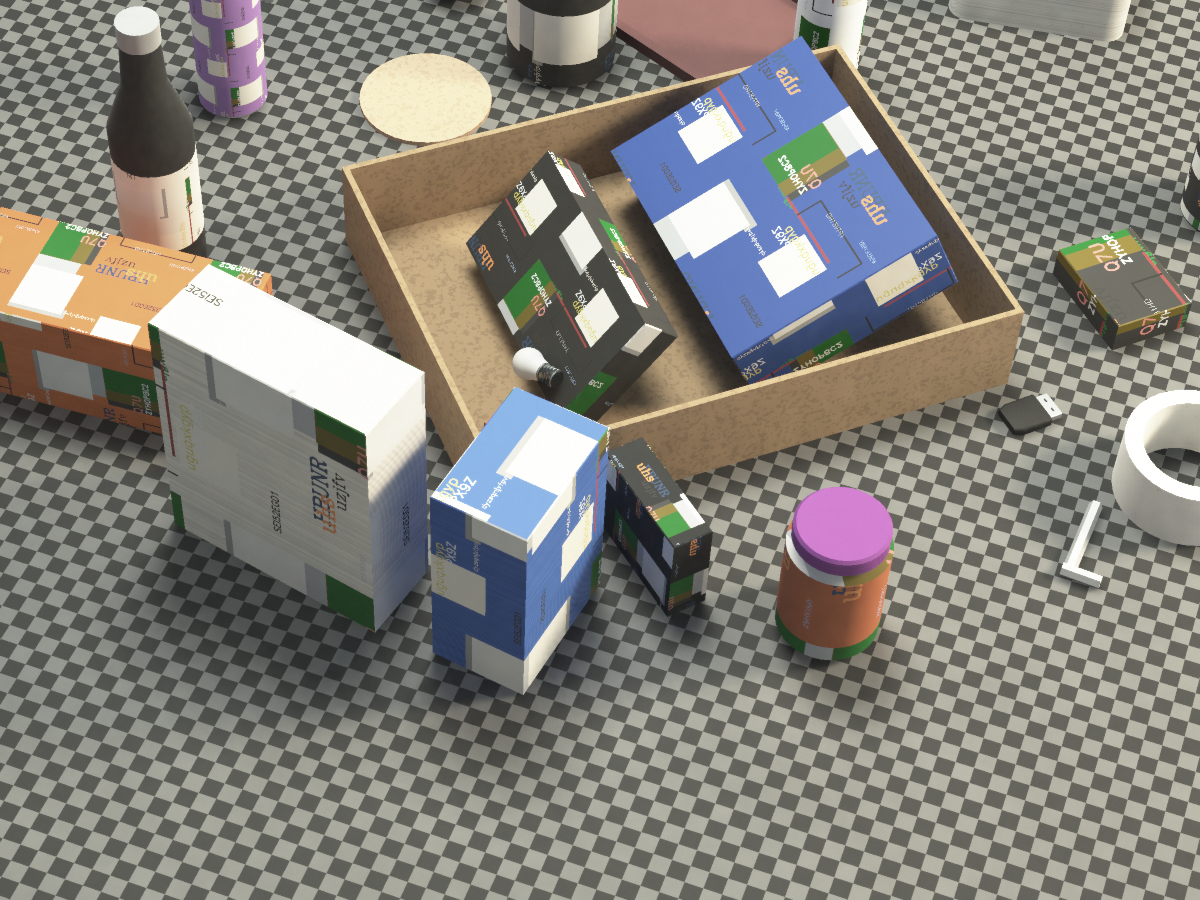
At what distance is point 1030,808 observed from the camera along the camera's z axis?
1.642 m

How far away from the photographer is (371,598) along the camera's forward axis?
1.683 metres

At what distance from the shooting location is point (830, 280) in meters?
1.804

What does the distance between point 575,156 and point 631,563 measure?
37.0cm

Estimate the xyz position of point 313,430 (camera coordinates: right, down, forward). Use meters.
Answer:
(-0.175, -0.012, 1.587)

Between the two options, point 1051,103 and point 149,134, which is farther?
point 1051,103

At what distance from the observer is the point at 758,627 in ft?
5.660

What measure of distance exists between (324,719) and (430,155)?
46.0 centimetres

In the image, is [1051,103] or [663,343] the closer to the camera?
[663,343]

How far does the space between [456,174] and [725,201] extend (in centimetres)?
20.7

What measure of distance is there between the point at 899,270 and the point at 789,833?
1.361 ft

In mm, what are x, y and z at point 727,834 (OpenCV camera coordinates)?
(79, 239, 1621)

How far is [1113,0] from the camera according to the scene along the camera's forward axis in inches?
82.28

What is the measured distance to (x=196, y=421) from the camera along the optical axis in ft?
5.434

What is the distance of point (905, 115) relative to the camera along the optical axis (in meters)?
2.056

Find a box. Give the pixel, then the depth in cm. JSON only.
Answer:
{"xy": [784, 216], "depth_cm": 184.5}

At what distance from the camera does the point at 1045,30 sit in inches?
83.70

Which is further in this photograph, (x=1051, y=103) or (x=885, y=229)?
(x=1051, y=103)
